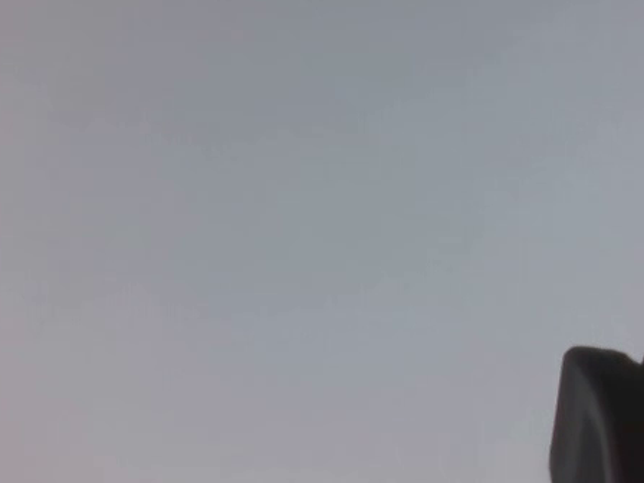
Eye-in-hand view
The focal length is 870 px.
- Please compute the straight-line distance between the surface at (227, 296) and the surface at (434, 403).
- 3.8 inches
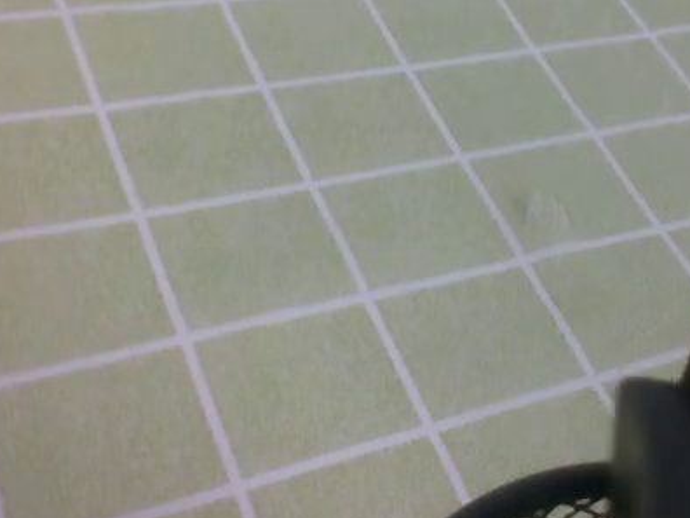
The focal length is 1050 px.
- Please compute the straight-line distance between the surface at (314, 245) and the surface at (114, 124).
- 2.6 inches
